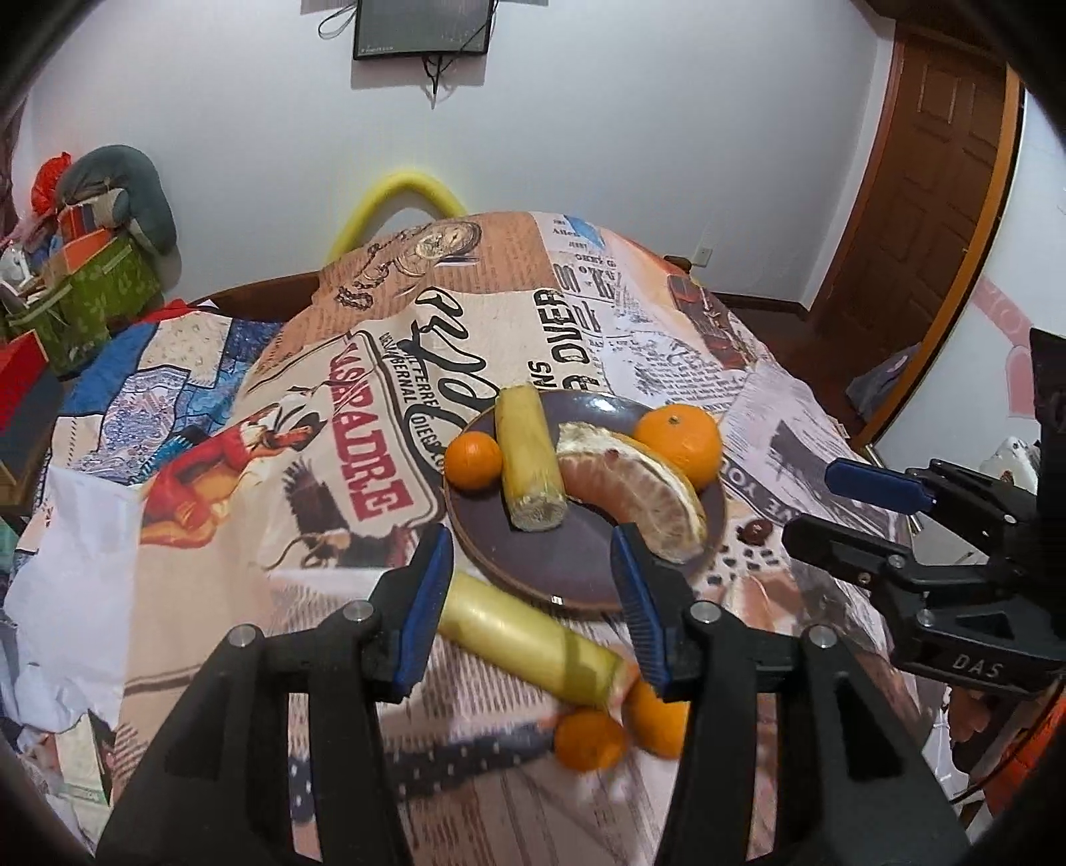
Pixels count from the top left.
For a vector drawn from the small mandarin at (473,459) to the pomelo segment in image coordinates, does its horizontal component point left or right?
Right.

If a sheet were pulled sideways across the picture so it covered the small mandarin at (473,459) before the pomelo segment, which side would it come from, right or left?
Left.

